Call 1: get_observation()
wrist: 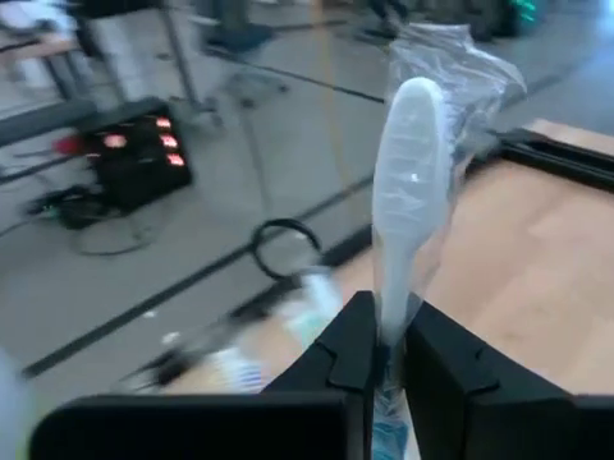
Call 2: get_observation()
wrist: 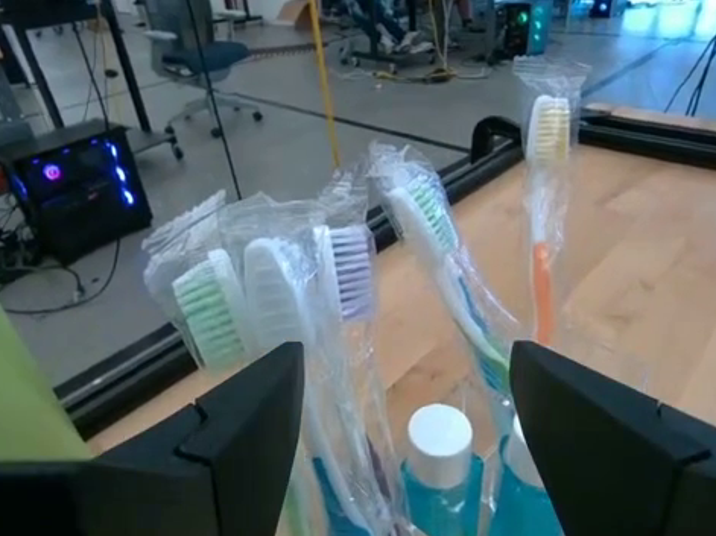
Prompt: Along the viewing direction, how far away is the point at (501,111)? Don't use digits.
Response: Eleven feet

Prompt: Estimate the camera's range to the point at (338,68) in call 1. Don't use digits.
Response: Thirteen feet

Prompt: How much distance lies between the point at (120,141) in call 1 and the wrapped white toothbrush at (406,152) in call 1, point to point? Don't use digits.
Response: Eight feet

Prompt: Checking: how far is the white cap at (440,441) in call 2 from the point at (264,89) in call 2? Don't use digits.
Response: Fourteen feet

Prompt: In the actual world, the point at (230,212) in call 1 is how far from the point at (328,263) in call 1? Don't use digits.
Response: Six feet

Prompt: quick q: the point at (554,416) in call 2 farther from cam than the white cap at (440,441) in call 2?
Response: No

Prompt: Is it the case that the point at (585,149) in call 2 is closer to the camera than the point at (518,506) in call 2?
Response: No

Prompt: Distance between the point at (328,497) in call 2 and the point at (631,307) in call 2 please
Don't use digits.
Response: One foot

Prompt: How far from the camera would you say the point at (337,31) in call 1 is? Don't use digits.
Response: Sixteen feet

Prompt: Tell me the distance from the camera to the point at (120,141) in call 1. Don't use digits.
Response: Seven feet

